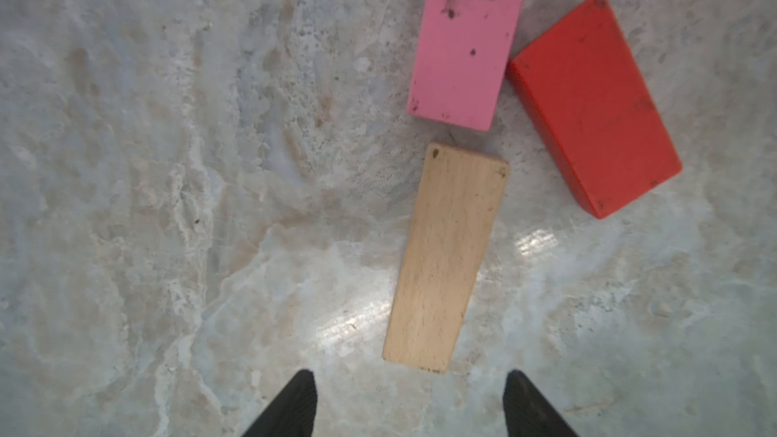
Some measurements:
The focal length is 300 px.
**Which word wrongly describes where the red block located at (593, 102) is relative to the pink block located at (469, 33), right or left?**
left

**To push the red block located at (593, 102) off the farther of the photo's left and right edges, which side of it do I poke, right or left?**
right

